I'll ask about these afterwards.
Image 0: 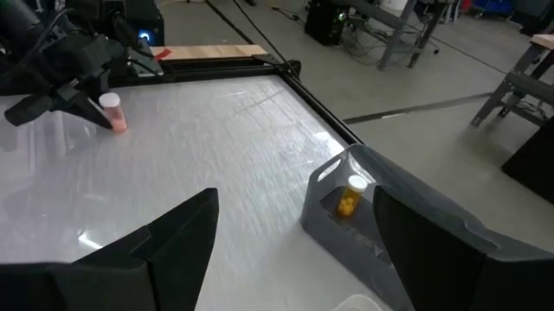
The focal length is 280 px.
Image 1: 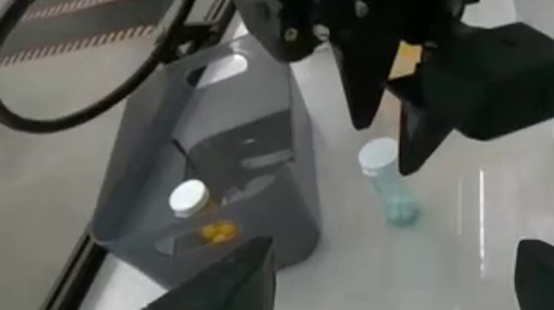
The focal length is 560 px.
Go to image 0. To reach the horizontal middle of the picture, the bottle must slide right.
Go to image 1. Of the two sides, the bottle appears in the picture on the right.
